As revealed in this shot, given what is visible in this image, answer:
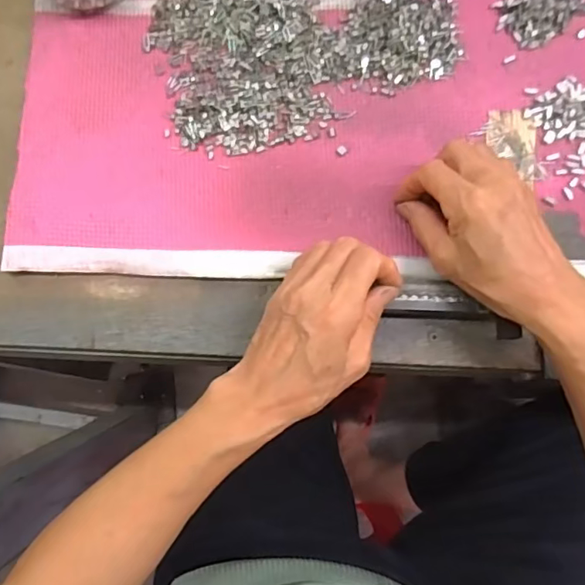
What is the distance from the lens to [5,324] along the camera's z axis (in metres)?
0.381

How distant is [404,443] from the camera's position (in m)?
1.076

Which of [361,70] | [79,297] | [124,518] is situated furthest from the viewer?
[361,70]

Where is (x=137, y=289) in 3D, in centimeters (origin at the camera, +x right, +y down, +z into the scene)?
(-12.0, -0.2, 39.5)

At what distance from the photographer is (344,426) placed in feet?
3.055

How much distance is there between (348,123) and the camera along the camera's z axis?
42.3 centimetres

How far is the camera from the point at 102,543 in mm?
312

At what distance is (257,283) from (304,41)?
0.199 metres

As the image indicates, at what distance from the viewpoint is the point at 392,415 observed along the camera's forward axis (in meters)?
1.085

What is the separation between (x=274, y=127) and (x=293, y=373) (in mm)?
202

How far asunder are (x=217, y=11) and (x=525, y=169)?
0.269 meters

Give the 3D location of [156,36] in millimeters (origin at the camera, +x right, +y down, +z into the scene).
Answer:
(-113, -208, 429)

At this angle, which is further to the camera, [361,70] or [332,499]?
[332,499]

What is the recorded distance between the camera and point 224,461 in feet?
1.070

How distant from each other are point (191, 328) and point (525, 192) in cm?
23.8

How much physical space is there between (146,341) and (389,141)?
0.792ft

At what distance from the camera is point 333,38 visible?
0.433 m

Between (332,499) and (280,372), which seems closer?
(280,372)

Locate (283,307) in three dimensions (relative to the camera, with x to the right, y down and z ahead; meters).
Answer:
(-0.007, 0.010, 0.332)

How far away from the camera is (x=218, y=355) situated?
15.34 inches

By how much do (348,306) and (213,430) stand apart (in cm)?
11.3

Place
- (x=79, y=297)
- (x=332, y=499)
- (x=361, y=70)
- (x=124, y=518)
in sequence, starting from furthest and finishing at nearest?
(x=332, y=499) > (x=361, y=70) > (x=79, y=297) > (x=124, y=518)
